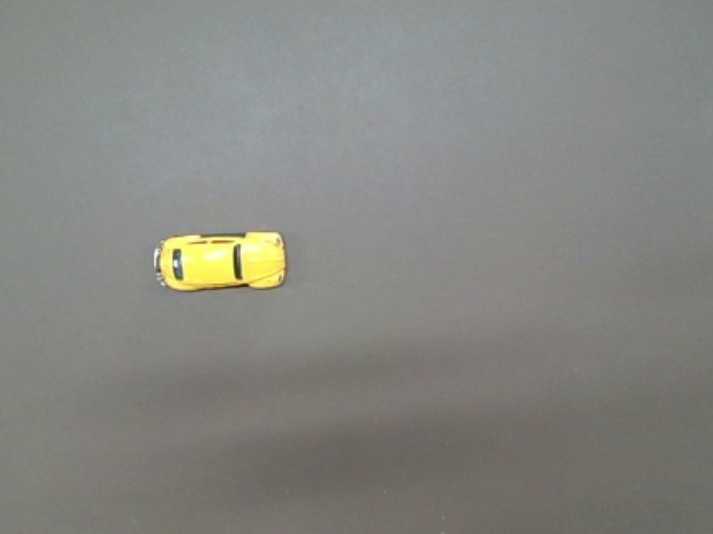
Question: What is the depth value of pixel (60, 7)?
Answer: 0.533 meters

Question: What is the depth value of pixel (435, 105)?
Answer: 0.562 meters

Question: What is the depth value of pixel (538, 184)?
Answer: 0.574 meters

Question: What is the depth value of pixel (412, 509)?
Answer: 0.590 meters

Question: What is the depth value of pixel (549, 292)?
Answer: 0.583 meters

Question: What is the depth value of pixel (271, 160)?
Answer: 0.556 meters

